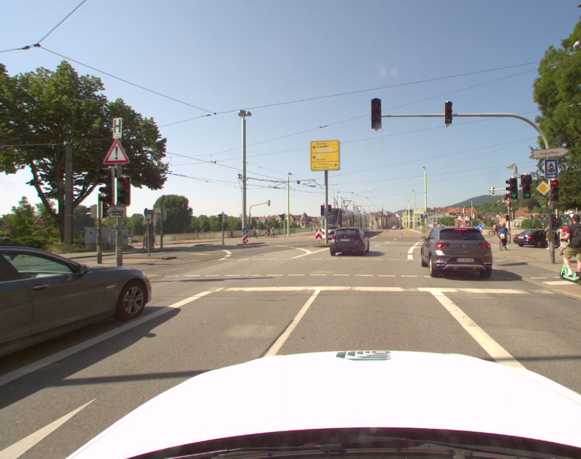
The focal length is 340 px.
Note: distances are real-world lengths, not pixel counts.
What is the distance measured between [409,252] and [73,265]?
1632cm

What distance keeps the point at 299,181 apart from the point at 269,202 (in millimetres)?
20989

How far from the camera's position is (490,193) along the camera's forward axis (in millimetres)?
33377

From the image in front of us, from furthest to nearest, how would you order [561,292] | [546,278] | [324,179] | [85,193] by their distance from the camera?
1. [85,193]
2. [324,179]
3. [546,278]
4. [561,292]

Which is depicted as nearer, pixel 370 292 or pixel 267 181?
pixel 370 292

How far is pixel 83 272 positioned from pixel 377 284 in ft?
19.6

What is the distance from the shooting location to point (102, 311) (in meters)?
5.92

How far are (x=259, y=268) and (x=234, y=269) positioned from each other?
89cm

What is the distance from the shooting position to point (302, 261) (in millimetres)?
14760

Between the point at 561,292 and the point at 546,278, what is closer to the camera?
the point at 561,292

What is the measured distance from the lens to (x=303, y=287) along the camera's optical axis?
8547 mm

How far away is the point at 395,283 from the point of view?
858 centimetres

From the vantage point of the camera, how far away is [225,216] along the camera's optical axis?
1399 inches

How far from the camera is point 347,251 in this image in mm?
16402

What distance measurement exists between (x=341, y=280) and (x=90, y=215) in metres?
12.5

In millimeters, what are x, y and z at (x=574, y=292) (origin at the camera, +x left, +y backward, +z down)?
(-6403, -6497, 1432)

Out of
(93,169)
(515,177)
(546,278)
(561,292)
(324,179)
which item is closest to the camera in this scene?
(561,292)

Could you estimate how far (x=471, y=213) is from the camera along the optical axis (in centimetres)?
4047

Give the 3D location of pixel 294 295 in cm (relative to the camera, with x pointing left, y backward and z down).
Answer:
(-15, -756, 144)

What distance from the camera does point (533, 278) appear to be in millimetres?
8529

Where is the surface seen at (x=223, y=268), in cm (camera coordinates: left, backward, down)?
(240, -1356, 146)

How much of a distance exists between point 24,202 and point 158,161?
3934 cm

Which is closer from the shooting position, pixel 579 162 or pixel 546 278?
pixel 546 278
